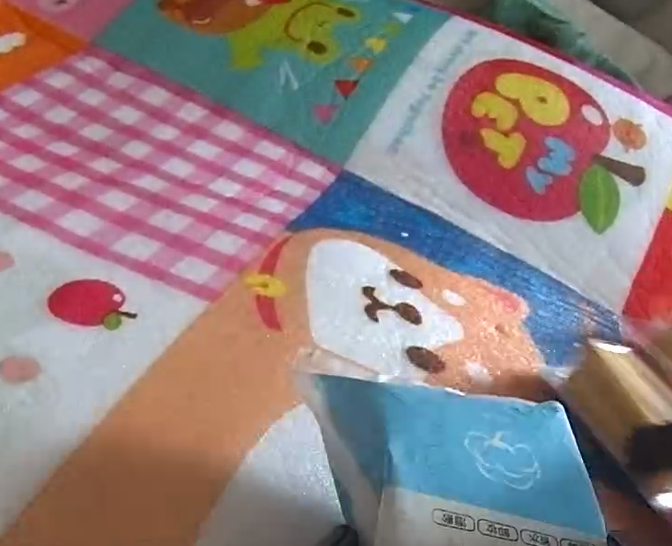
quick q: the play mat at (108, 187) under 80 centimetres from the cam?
yes
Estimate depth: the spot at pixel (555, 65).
The camera is 48.6 centimetres from the spot at pixel (555, 65).
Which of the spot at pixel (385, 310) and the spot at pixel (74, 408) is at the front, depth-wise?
The spot at pixel (74, 408) is the nearer one.
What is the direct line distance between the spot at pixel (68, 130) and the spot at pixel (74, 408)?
~21.9 centimetres
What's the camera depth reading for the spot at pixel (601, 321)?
Close to 38.6 centimetres.
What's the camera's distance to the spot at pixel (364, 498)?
That's 12.7 centimetres.
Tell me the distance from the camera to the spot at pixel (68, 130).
I'd estimate 35.5 centimetres.
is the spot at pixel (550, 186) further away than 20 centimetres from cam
yes
